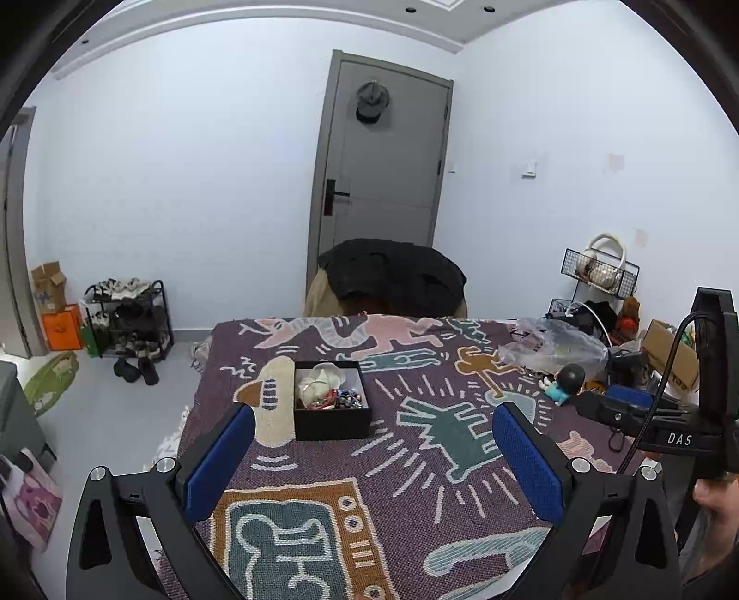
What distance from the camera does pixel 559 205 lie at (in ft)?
3.075

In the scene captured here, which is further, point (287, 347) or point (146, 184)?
point (146, 184)

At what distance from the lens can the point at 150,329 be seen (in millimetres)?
1410

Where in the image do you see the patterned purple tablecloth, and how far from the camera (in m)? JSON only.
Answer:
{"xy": [416, 466], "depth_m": 0.340}

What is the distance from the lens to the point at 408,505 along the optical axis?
0.283 m

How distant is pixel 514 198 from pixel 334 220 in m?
1.094

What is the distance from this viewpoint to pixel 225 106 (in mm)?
1184

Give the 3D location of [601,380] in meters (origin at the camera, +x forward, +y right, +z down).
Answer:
(0.532, 0.578, 0.149)

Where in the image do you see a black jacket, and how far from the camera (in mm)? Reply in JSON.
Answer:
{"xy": [393, 277], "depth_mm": 893}

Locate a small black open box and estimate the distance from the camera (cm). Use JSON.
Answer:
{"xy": [331, 417], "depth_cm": 34.8}

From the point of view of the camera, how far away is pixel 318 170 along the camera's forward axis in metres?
1.556

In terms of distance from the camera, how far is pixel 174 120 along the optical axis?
3.587ft

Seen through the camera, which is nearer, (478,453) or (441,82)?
(478,453)

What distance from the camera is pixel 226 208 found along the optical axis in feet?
4.897

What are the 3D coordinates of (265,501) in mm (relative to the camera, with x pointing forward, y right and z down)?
(260, -120, 204)

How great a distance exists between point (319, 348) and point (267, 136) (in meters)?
1.504

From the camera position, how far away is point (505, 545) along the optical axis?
224mm

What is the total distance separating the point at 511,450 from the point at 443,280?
0.839 m

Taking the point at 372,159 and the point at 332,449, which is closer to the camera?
the point at 332,449

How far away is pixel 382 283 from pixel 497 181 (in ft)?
3.252
